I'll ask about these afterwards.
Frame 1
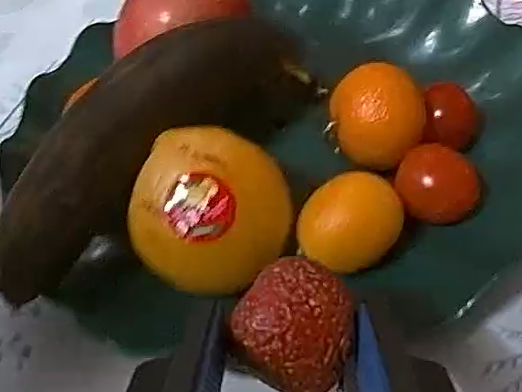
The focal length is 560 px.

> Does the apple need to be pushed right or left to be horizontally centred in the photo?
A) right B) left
A
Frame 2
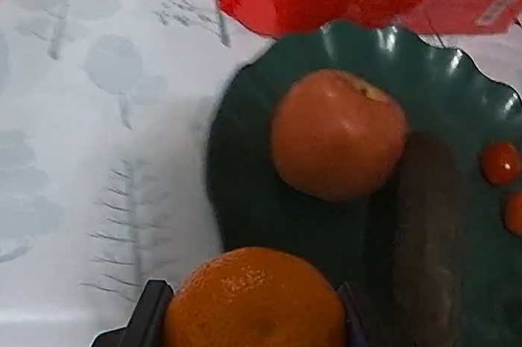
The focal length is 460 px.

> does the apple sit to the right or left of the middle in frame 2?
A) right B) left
A
